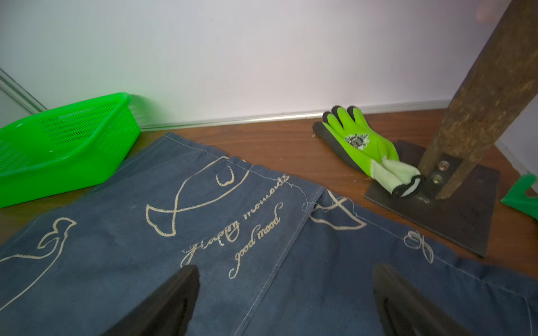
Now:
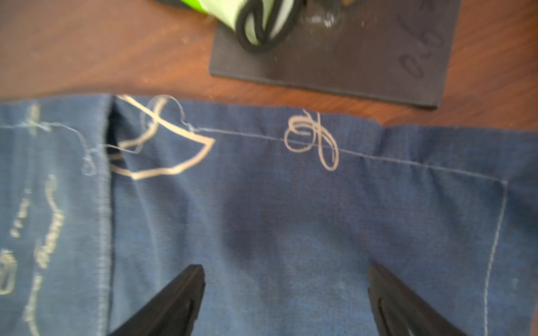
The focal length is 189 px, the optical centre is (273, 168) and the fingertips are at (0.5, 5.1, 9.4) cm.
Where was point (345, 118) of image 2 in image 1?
[438, 243]
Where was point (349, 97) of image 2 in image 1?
[435, 234]
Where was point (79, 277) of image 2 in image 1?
[271, 252]
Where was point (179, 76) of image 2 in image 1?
[347, 192]
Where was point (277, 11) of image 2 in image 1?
[405, 190]
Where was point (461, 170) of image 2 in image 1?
[503, 287]
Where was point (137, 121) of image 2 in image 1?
[330, 200]
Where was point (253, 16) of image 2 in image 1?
[400, 189]
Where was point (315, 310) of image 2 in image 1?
out of view
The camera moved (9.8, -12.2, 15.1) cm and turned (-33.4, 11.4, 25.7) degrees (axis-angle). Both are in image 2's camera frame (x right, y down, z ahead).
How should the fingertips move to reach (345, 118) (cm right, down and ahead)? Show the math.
In image 1: (438, 243)
Lens distortion: small, but non-square pixels can throw off triangulation
Depth by eye ≈ 11.4 cm
Right of the camera ≈ 4.4 cm
Down from the camera ≈ -2.8 cm
From the fingertips = (right, down, depth) - fingertips = (4.4, -2.8, 11.4) - (0.5, 5.1, 9.4) = (3.9, -7.9, 2.0) cm
Between the fingers? no
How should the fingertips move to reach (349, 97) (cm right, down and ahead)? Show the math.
In image 1: (435, 234)
Lens distortion: small, but non-square pixels can throw off triangulation
Depth by eye ≈ 11.9 cm
Right of the camera ≈ 4.8 cm
Down from the camera ≈ -4.1 cm
From the fingertips = (right, down, depth) - fingertips = (4.8, -4.1, 11.9) - (0.5, 5.1, 9.4) = (4.3, -9.2, 2.5) cm
Between the fingers? no
